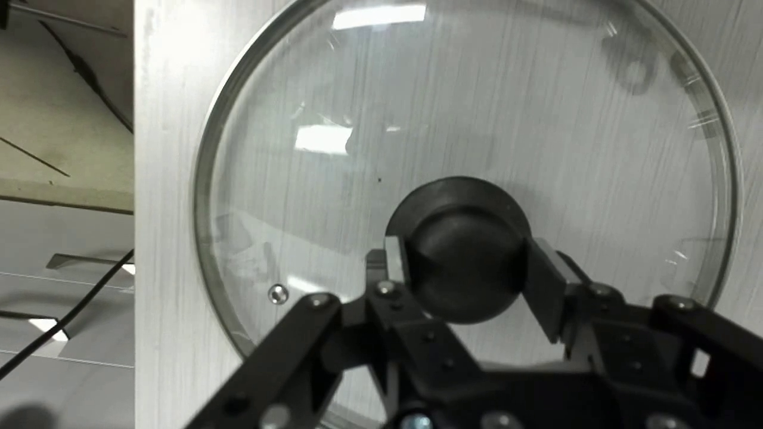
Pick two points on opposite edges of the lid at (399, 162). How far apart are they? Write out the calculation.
Actual size ~ 26.1 cm
Opposite edges: (195, 184), (731, 128)
Apparent size = sqrt((731 - 195)**2 + (184 - 128)**2) = 539 px
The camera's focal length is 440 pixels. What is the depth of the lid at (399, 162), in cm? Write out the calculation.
Distance from the camera = focal length * actual size / apparent size = 440 * 26.1 / 539 = 21.3 cm
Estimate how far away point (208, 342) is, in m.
0.249
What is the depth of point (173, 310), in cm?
24.5
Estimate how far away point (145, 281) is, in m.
0.241
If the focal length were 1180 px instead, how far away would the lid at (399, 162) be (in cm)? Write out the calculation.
Distance from the camera = focal length * actual size / apparent size = 1180 * 26.1 / 539 = 57.1 cm
